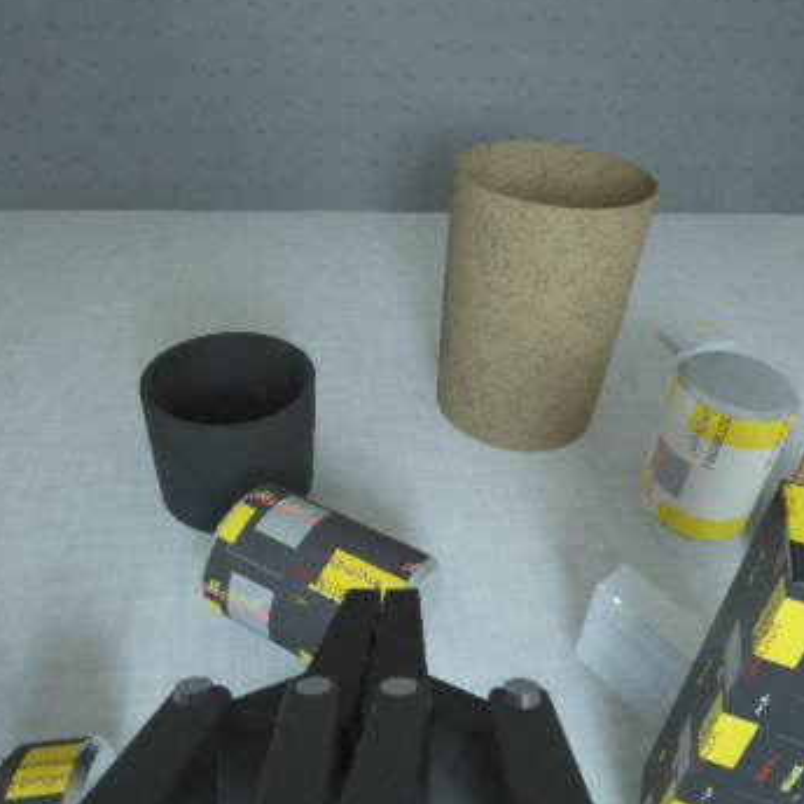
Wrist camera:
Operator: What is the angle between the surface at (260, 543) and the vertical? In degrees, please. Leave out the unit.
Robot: 62
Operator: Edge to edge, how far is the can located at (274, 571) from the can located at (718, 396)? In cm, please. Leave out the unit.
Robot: 17.6
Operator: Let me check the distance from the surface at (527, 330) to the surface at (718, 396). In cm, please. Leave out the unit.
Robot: 12.6
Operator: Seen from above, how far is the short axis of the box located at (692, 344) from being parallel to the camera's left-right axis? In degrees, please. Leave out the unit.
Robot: 71
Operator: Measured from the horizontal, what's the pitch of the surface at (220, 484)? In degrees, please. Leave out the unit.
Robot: 88
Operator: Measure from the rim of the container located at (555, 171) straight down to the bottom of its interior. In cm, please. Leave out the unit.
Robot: 19.4
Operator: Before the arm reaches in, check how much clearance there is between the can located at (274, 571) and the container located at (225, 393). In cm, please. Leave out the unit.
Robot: 1.9
